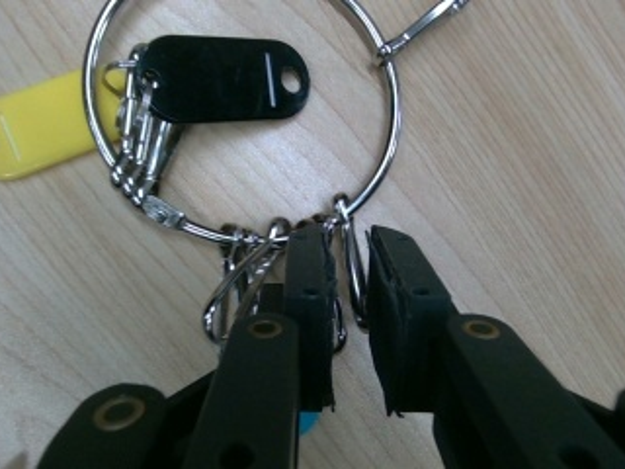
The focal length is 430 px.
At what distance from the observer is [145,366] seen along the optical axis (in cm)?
11.6

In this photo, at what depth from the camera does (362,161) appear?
128mm

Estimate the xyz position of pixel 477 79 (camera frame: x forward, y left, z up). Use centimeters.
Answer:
(13.3, -5.2, 4.9)

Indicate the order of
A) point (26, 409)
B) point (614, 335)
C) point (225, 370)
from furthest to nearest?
point (614, 335) → point (26, 409) → point (225, 370)

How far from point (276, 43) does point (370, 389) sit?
0.342 feet

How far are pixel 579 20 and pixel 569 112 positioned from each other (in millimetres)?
31

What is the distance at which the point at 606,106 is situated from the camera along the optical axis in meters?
0.139

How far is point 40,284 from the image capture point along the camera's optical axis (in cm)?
11.3

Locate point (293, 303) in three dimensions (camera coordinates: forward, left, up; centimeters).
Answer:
(7.3, 0.3, -1.2)

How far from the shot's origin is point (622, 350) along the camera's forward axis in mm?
137

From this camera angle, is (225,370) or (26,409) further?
(26,409)

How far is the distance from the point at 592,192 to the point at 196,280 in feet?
0.418

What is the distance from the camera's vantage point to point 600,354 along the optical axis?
136mm

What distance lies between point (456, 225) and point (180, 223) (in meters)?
0.082

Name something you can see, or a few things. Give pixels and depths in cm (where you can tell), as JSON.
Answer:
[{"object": "large metal key ring", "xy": [389, 127]}, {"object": "yellow tag", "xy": [24, 127], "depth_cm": 11.2}, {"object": "black tag", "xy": [219, 79], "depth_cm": 11.3}]

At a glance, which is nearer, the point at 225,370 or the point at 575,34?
the point at 225,370

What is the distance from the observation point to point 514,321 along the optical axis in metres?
0.133

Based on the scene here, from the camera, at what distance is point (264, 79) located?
4.64 inches
